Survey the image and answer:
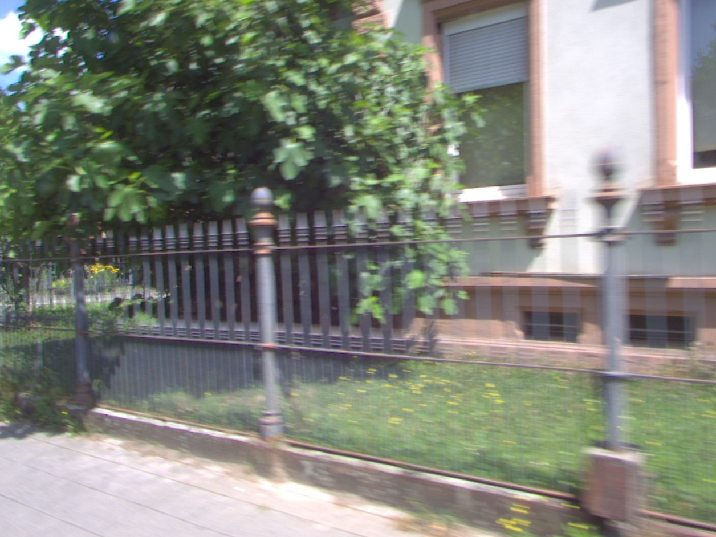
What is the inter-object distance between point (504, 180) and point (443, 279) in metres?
1.94

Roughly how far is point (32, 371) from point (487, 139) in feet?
17.9

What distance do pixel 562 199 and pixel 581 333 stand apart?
52.4 inches

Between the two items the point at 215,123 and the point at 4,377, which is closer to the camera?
the point at 215,123

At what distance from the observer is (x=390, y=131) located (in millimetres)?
4827

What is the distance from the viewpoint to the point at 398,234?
5250mm

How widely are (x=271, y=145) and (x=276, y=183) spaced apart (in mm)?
329

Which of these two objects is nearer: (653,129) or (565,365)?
(653,129)

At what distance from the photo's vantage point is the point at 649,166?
5071 mm

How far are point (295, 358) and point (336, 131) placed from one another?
2.77 meters

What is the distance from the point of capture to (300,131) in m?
4.40

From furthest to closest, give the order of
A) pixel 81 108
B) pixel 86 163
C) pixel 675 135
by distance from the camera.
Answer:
pixel 675 135, pixel 86 163, pixel 81 108

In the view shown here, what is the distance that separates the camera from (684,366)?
485 centimetres

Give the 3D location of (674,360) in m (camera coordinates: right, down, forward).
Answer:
(2.90, 0.81, 4.94)

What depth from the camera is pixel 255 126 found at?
13.2 feet

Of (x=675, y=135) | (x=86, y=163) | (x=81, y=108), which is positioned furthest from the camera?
(x=675, y=135)

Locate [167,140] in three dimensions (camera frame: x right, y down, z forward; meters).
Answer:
(-1.37, -0.89, 4.15)

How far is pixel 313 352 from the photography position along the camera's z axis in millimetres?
6470

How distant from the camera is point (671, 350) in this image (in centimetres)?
506

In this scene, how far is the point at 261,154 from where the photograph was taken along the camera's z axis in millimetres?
4937

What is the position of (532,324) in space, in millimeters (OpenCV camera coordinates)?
(1877, 574, 5887)

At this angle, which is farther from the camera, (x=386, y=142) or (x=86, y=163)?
(x=386, y=142)

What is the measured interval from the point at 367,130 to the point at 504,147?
6.31 ft
